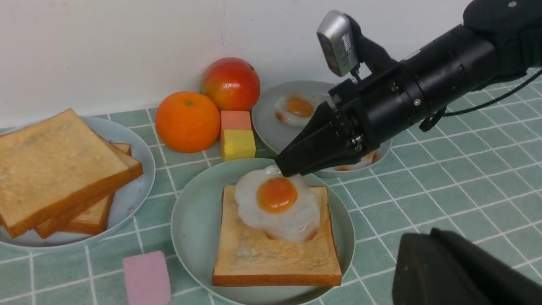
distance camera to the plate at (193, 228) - 469 millimetres
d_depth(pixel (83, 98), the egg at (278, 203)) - 128 millimetres
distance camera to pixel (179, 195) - 495 millimetres
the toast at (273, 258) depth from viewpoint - 402 millimetres
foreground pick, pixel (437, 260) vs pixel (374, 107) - pixel (437, 260)
